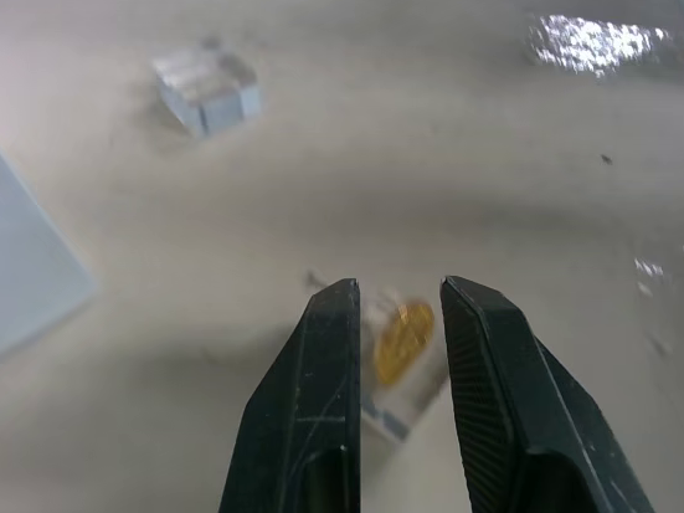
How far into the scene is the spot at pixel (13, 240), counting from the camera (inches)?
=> approximately 5 inches
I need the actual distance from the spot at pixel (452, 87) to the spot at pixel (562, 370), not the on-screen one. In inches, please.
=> approximately 7 inches
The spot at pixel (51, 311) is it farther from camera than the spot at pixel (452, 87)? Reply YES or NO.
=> NO
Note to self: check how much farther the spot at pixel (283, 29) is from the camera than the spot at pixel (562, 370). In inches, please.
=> approximately 7 inches
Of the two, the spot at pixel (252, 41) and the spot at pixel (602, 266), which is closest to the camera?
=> the spot at pixel (602, 266)
